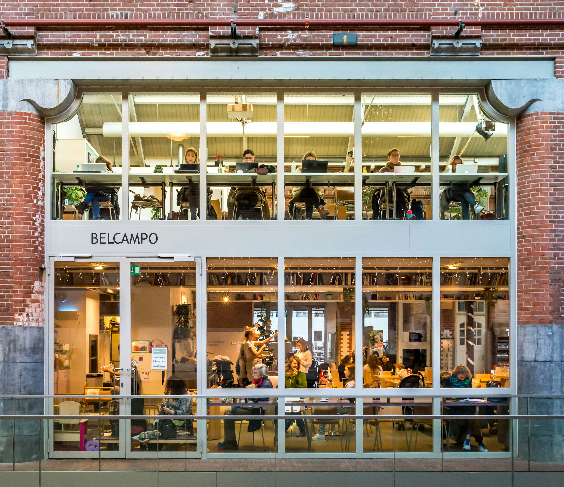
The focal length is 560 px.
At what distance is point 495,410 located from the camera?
8.67m

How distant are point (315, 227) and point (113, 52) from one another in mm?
4309

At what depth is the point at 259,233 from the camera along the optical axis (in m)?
9.05

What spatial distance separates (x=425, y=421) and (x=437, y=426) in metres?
0.17

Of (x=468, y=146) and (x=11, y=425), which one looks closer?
(x=11, y=425)

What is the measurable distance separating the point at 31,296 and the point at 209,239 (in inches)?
113

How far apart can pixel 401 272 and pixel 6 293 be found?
6.19 metres

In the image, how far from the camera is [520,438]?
22.9 feet

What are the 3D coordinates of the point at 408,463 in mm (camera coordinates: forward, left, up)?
(6836, -1538, -2680)

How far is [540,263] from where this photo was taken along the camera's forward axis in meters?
8.77

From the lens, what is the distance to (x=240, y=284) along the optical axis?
904 centimetres

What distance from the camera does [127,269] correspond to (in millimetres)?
8953

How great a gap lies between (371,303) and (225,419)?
3172 mm

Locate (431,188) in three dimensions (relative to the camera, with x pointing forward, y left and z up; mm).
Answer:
(9242, -2464, 902)

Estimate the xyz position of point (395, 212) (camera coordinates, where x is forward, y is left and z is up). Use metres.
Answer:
(9.23, -1.87, 0.51)

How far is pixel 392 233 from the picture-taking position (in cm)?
909

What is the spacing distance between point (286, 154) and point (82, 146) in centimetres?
336

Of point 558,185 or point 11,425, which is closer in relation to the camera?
point 11,425

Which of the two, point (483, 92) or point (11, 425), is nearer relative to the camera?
point (11, 425)

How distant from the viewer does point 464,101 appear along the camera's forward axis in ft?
30.8

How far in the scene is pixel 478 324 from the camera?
9.01 m
